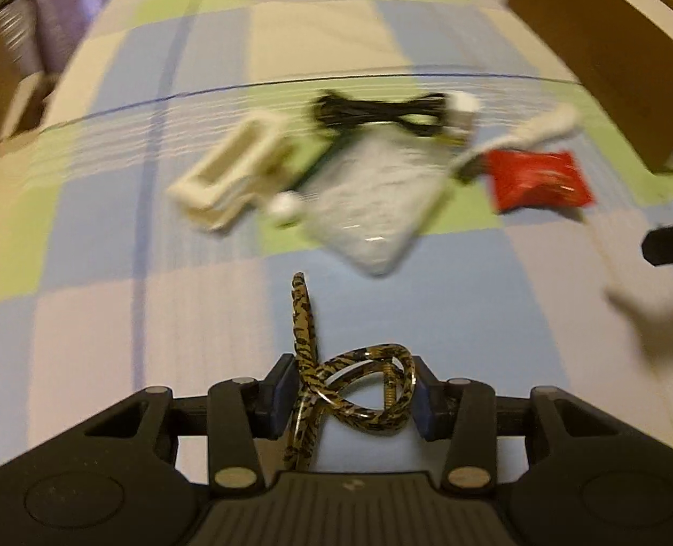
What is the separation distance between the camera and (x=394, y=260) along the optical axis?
0.220 m

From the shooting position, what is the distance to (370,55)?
330 millimetres

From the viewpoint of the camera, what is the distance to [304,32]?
1.142ft

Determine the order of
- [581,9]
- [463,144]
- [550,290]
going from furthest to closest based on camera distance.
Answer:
[581,9] → [463,144] → [550,290]

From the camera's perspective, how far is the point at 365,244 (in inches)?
7.86

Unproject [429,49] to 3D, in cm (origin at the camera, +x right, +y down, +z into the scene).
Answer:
(9.0, -22.1, 34.2)

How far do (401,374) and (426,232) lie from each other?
0.101 m

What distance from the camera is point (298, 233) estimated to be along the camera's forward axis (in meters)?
0.226

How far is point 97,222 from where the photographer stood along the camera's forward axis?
8.92 inches

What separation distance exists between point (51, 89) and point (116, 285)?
5.088ft

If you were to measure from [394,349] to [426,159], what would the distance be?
0.125 m

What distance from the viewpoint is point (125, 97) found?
11.53 inches

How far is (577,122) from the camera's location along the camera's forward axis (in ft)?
0.956

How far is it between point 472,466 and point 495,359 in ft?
0.462

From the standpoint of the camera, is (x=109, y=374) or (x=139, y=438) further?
(x=109, y=374)

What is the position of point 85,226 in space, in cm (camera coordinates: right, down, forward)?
(-16.6, -3.0, 22.5)

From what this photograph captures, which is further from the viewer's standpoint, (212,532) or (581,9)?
(581,9)

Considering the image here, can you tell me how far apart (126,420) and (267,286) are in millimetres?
130

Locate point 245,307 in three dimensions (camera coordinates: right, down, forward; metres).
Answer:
(-0.047, 0.018, 0.202)

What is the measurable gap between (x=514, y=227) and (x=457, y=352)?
0.097 metres

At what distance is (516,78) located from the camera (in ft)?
1.084

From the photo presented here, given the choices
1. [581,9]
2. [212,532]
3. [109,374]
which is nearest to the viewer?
[212,532]

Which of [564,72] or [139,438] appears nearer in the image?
[139,438]
